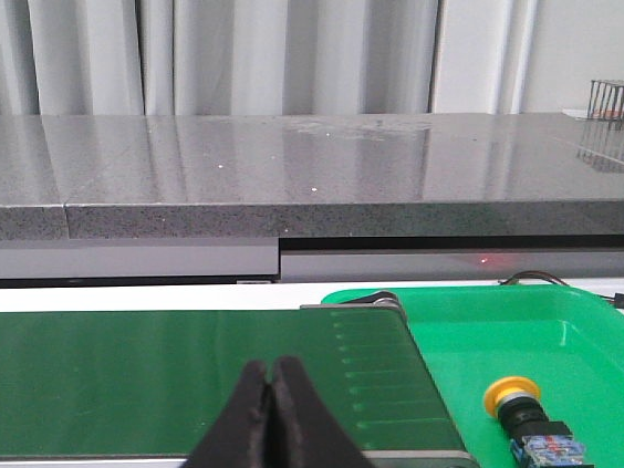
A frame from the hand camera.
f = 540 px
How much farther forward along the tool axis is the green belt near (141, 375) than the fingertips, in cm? 19.2 cm
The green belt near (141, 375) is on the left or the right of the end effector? left
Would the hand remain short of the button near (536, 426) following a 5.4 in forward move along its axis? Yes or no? yes
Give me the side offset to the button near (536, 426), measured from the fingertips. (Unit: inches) right by 6.4 in
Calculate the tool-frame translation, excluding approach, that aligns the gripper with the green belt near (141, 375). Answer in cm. left by 8.4 cm, then down by 11.9 cm
